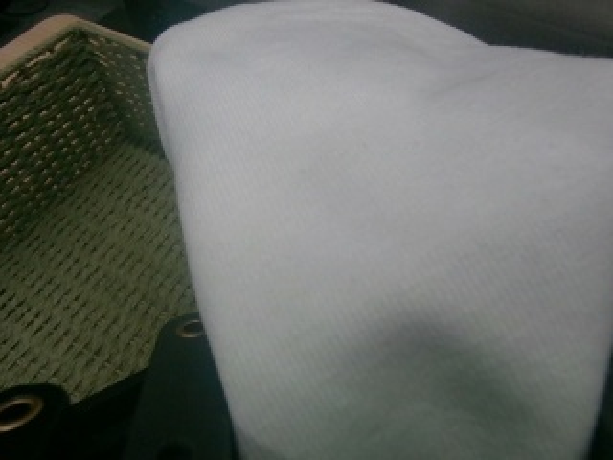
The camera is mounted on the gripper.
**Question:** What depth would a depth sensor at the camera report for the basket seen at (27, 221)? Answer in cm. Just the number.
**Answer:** 36.8

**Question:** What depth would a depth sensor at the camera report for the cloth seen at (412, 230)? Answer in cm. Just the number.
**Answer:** 5.4

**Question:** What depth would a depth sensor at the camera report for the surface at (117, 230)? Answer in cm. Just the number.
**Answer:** 36.5

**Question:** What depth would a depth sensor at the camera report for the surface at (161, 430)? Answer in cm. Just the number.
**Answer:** 6.1

